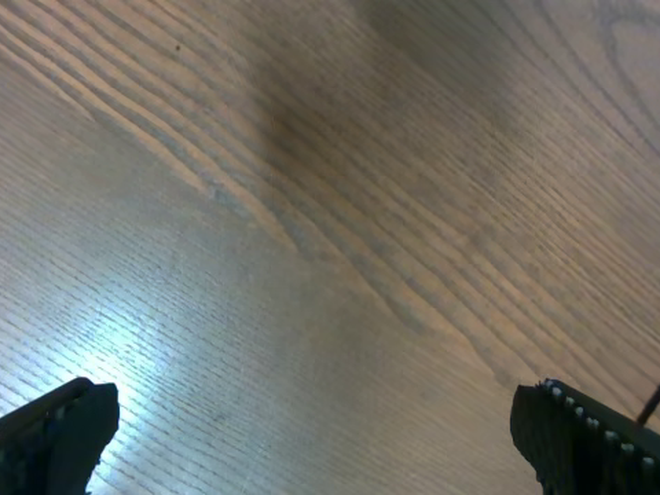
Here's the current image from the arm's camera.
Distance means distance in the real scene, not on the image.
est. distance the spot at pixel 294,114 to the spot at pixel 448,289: 15 cm
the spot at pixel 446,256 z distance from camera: 29 cm
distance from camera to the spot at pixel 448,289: 30 cm
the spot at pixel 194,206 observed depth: 26 cm
